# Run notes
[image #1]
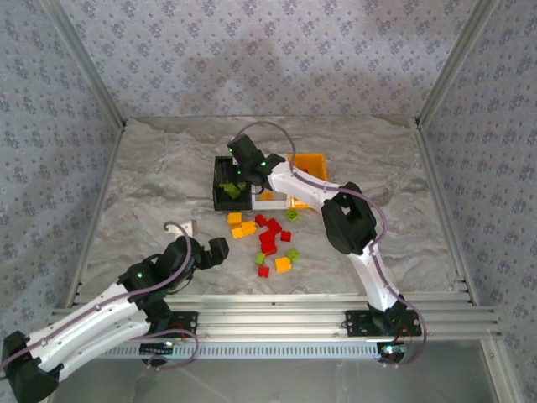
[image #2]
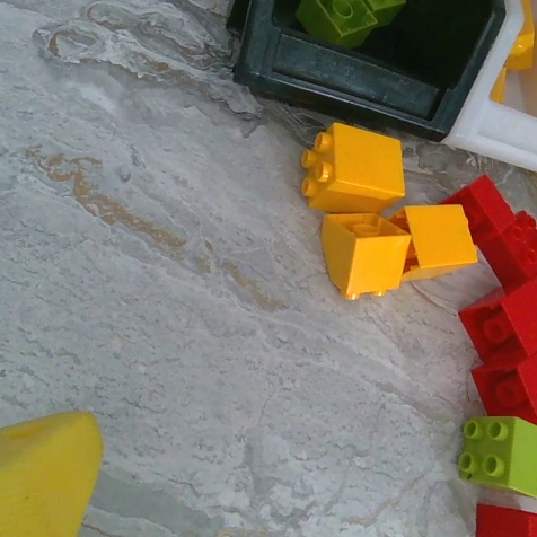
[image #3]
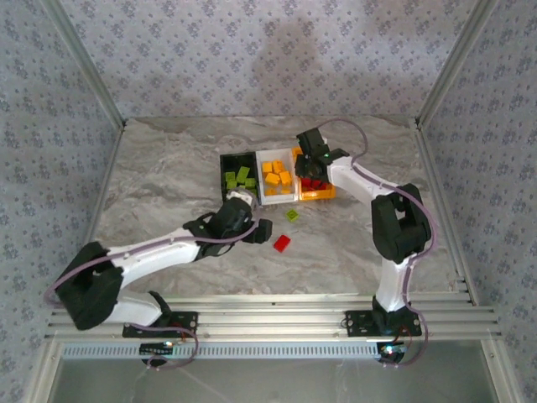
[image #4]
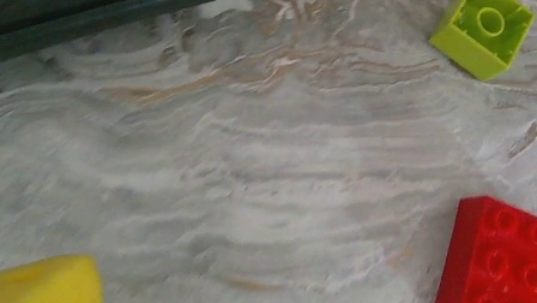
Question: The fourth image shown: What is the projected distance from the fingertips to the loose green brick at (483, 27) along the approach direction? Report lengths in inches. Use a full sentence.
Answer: The remaining forward travel before the fingers are even with the loose green brick at (483, 27) is 5.2 inches.

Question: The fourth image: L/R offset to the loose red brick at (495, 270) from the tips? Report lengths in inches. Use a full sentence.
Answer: In the left-right direction, the loose red brick at (495, 270) is displaced from the claw by 2.5 inches right.

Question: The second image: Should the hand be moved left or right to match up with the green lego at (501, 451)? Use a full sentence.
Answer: The green lego at (501, 451) lies to the gripper's right.

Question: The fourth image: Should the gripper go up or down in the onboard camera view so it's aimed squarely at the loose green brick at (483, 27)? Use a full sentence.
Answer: To aim directly at the loose green brick at (483, 27), the end effector must shift, in its own camera frame, up.

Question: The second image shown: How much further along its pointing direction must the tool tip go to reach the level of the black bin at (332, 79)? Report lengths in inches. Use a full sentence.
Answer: The forward offset of the black bin at (332, 79) from the gripper's fingertips along the gripper's axis is 6.4 inches.

